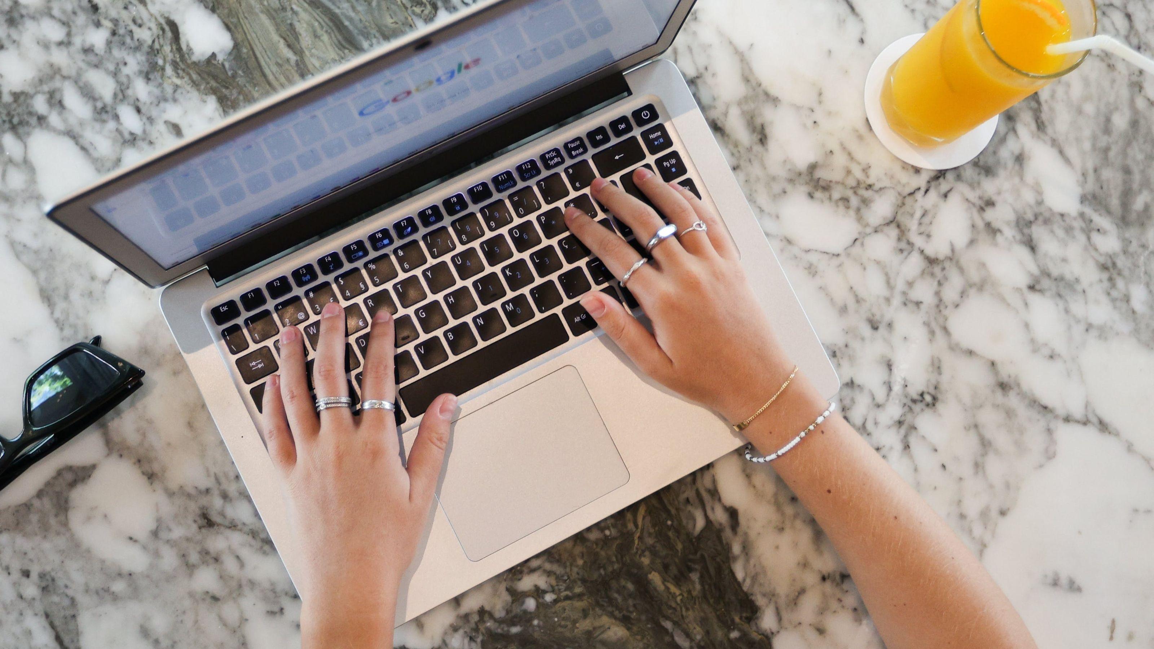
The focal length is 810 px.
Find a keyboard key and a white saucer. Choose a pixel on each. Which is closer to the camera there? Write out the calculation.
Keyboard key: pixel (486, 363), depth ≈ 45.3 cm
White saucer: pixel (899, 142), depth ≈ 52.0 cm
Compare the depths: 45.3 < 52.0
Answer: keyboard key
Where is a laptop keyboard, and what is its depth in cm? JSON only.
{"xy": [462, 270], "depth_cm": 45.4}
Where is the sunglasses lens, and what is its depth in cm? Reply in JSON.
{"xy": [68, 387], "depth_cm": 47.5}
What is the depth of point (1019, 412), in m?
0.514
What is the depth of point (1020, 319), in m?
0.520
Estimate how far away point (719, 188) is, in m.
0.476
